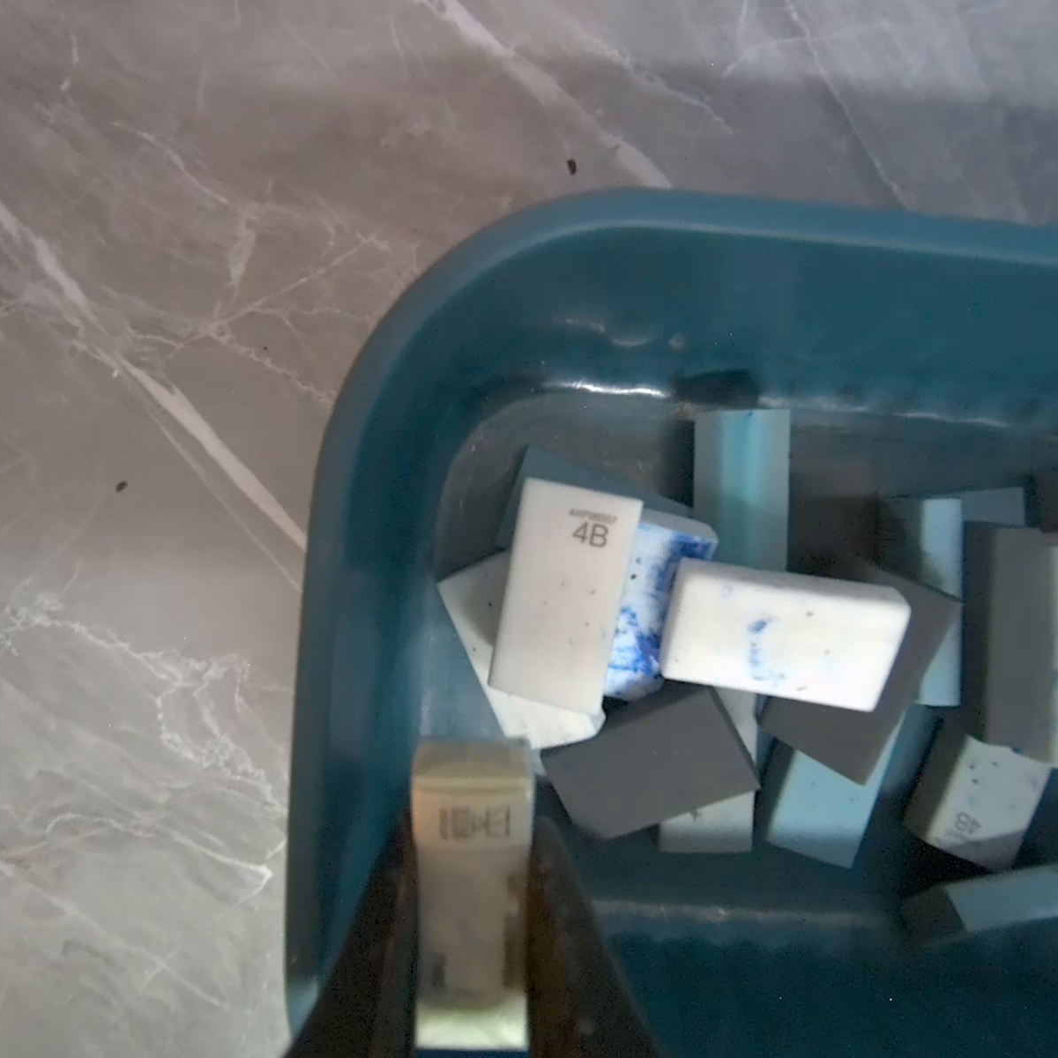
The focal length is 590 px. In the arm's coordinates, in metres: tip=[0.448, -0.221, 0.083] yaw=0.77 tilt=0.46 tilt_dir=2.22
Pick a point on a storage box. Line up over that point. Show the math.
Storage box: pixel (839, 227)
Spot straight below the gripper: (476, 854)
Gap right in the picture ~ 0.056 m
Gap up in the picture ~ 0.092 m
Picture right, in the arm's axes = (cos(yaw), sin(yaw)) = (cos(0.77), sin(0.77)) = (0.718, 0.696)
Picture up, in the arm's axes = (-sin(yaw), cos(yaw)) = (-0.696, 0.718)
Move = gap right * picture right + gap up * picture up = 0.056 * (0.718, 0.696) + 0.092 * (-0.696, 0.718) = (-0.024, 0.105) m
New position = tip + move = (0.448, -0.221) + (-0.024, 0.105) = (0.424, -0.116) m
Distance to move = sqrt((-0.024)**2 + 0.105**2) = 0.108 m
Lined up before the move (within 0.02 m)? 0.108 >= 0.02, so no
